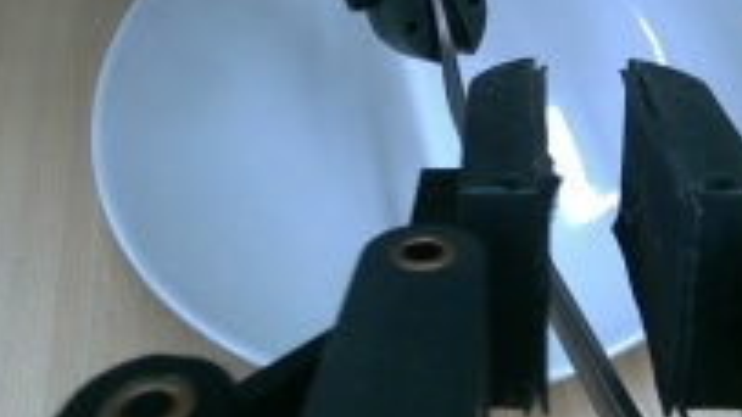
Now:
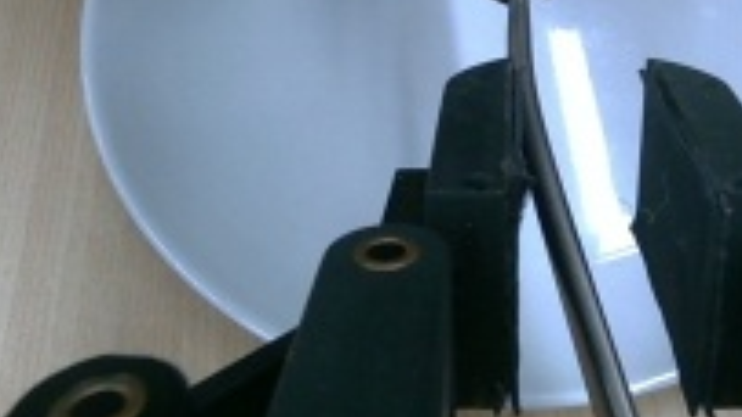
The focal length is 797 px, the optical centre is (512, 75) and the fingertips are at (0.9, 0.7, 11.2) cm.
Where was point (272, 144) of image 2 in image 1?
[266, 215]
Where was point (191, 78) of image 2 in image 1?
[189, 168]
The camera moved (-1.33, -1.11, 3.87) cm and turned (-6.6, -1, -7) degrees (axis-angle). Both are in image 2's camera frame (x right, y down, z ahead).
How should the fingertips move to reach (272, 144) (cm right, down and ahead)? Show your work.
Match in image 1: (266, 215)
Lens distortion: small
With the camera's turn undone = (266, 215) rotated by (6.6, 1, 7) degrees = (274, 92)
Disparity in y = 92 - 144 = -52 px
Pixels from centre = 92 - 75 = 17 px
Depth = (focal length * move down - pixels from centre * move ahead) / disparity = (797 * (-1.11) - 17 * 3.87) / (-52) = (-884.67 - 65.79) / (-52) = -950.46 / (-52) = 18.3 cm
Right of the camera = (x - centre x) * depth / focal length = (272 - 512) * 18.3 / 797 = -5.5 cm
Down from the camera = (y - centre y) * depth / focal length = (144 - 75) * 18.3 / 797 = 1.6 cm
From the fingertips = (right, down, depth) - fingertips = (-5.5, 1.6, 18.3) - (0.9, 0.7, 11.2) = (-6.4, 0.9, 7.1) cm
Between the fingers? no
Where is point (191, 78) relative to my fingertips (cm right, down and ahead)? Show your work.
Match in image 1: (189, 168)
Lens distortion: small
With the camera's turn undone = (189, 168) rotated by (6.6, 1, 7) degrees = (203, 37)
Disparity in y = 37 - 78 = -41 px
Pixels from centre = 37 - 75 = -38 px
Depth = (focal length * move down - pixels from centre * move ahead) / disparity = (797 * (-1.11) - (-38) * 3.87) / (-41) = (-884.67 - (-147.06)) / (-41) = -737.61 / (-41) = 18.0 cm
Right of the camera = (x - centre x) * depth / focal length = (191 - 512) * 18.0 / 797 = -7.2 cm
Down from the camera = (y - centre y) * depth / focal length = (78 - 75) * 18.0 / 797 = 0.1 cm
From the fingertips = (right, down, depth) - fingertips = (-7.2, 0.1, 18.0) - (0.9, 0.7, 11.2) = (-8.1, -0.6, 6.8) cm
Between the fingers? no
